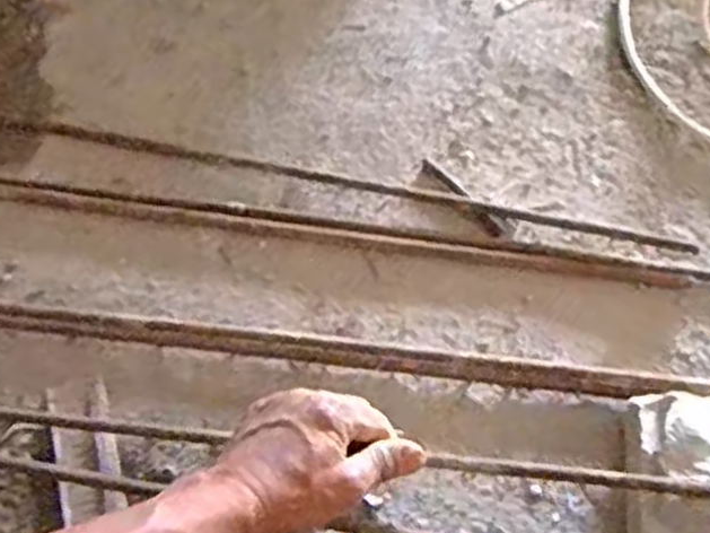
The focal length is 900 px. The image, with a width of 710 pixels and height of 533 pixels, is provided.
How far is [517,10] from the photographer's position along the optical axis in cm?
82.4

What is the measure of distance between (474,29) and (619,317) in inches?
11.89

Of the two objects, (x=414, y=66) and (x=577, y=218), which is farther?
(x=414, y=66)

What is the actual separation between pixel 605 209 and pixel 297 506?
0.36 m

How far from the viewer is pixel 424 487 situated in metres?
0.62

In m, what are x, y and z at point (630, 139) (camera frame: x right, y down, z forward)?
(0.232, -0.107, 0.754)

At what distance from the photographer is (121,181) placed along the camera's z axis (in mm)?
755

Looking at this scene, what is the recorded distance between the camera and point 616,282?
685mm

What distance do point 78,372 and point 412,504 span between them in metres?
0.27

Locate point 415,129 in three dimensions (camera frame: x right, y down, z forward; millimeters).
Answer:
(52, -115, 768)

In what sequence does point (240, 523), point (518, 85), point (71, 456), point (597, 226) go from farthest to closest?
1. point (518, 85)
2. point (597, 226)
3. point (71, 456)
4. point (240, 523)

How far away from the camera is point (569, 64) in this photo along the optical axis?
2.602ft

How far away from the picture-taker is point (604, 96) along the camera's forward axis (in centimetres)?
77.5

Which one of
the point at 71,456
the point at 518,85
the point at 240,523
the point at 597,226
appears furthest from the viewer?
the point at 518,85

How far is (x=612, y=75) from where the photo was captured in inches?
30.99

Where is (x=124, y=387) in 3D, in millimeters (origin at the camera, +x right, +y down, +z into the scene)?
(-171, 91, 681)

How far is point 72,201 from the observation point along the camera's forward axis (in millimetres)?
746

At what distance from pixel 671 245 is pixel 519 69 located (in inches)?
8.21

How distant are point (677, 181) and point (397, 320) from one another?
26.1 cm

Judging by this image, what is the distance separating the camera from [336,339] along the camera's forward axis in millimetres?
674

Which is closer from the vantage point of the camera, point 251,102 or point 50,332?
point 50,332

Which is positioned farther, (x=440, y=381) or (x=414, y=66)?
(x=414, y=66)

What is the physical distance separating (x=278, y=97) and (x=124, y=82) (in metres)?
0.14
